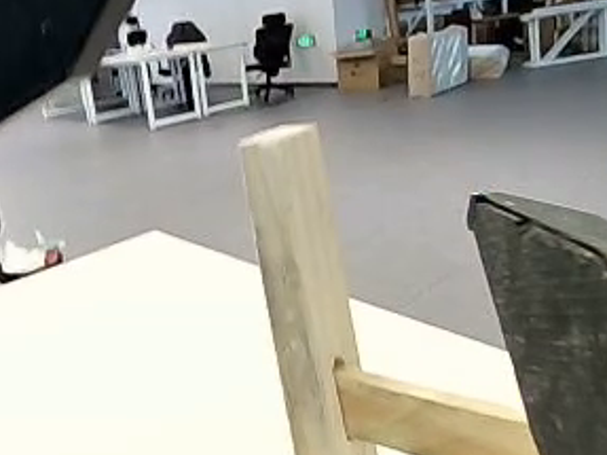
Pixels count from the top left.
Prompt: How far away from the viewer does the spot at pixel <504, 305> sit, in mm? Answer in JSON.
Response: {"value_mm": 98}

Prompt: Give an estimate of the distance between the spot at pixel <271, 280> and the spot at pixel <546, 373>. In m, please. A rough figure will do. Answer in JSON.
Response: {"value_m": 0.13}

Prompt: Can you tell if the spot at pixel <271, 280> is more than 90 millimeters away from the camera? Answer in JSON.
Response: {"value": true}

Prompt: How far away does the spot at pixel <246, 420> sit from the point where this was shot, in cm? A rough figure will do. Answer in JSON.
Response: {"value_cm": 46}

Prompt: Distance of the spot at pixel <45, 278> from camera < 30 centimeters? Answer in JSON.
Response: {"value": false}

